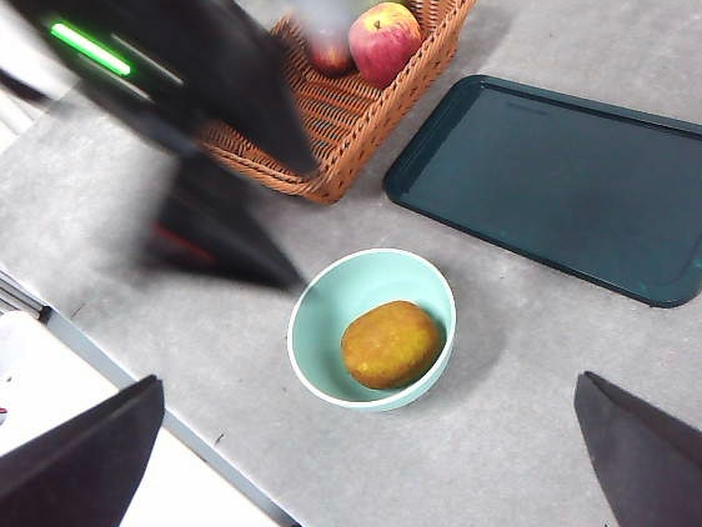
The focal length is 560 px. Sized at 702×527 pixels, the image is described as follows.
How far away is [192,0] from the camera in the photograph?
17.1 cm

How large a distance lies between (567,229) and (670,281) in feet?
0.266

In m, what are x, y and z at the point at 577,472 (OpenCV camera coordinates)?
(0.140, 0.129, 0.347)

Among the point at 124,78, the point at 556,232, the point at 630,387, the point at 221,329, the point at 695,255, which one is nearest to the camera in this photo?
the point at 124,78

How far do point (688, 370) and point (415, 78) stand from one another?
321mm

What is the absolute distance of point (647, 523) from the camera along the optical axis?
96mm

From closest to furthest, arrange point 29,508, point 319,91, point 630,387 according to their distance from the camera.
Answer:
point 29,508 < point 630,387 < point 319,91

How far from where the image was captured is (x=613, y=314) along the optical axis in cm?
39.1

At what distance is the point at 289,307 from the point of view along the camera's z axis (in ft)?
1.583

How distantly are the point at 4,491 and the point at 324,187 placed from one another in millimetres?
423

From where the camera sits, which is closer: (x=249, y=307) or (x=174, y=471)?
(x=174, y=471)

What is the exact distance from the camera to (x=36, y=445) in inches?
3.65

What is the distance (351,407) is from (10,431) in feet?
1.077

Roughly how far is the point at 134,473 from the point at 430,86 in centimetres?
52.7

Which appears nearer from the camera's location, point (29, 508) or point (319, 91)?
point (29, 508)

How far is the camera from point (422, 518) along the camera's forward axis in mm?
361

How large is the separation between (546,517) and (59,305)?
48.0 centimetres

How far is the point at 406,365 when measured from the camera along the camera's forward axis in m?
0.380

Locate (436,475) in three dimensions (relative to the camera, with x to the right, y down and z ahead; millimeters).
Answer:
(57, 140, 373)

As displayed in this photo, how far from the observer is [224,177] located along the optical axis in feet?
0.720

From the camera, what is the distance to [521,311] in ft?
1.358

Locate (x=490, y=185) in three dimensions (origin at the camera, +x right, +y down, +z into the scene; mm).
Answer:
(119, -67, 479)
